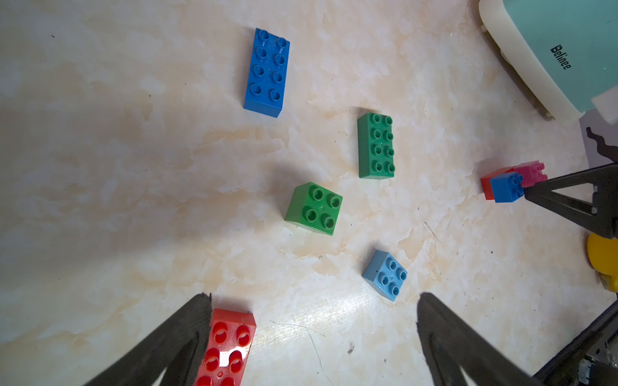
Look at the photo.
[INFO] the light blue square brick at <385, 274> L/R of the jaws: Right.
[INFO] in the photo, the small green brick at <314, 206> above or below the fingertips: Above.
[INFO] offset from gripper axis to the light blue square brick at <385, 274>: Right 7.1 cm / down 7.5 cm.
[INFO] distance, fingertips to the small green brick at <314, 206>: 8.1 cm.
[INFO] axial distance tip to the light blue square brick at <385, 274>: 8.7 cm.
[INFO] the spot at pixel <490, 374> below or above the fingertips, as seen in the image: Below.
